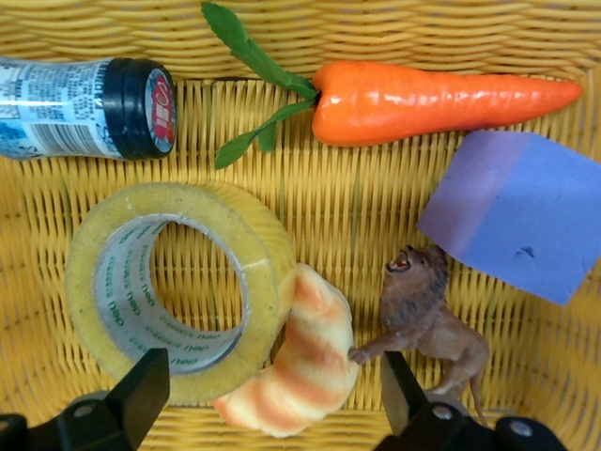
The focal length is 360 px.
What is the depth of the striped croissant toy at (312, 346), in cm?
22.7
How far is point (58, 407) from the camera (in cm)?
25.2
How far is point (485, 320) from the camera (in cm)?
23.5
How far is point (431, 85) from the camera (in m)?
0.17
